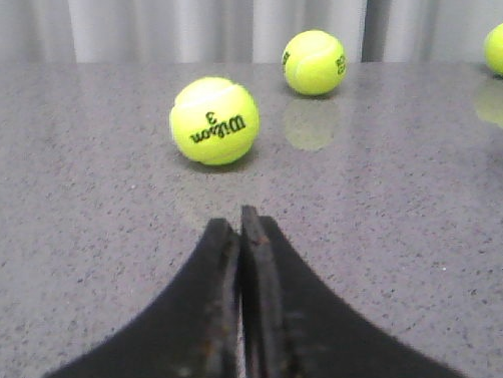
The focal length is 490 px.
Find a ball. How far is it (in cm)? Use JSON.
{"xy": [213, 119], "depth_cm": 35.1}
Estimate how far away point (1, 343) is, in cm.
23.1
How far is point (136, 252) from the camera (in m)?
0.290
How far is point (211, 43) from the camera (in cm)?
64.9
